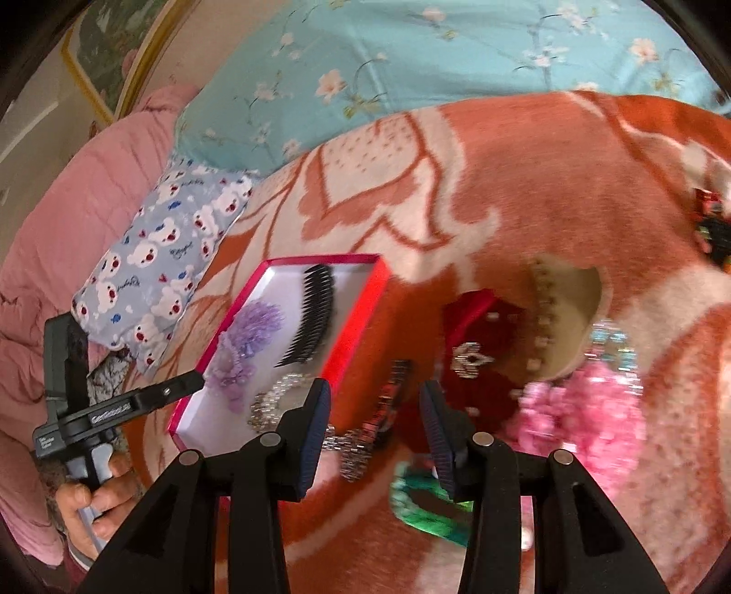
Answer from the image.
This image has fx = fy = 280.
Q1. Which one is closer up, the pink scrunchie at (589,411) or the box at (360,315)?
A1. The pink scrunchie.

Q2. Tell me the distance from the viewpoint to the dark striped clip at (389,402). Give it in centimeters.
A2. 21.7 centimeters.

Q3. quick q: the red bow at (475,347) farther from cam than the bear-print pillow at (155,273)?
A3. No.

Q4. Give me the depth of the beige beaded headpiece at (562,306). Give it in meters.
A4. 0.143 meters.

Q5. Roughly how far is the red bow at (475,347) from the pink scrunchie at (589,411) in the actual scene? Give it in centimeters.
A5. 9.5 centimeters.

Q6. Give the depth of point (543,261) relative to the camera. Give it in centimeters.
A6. 17.9 centimeters.

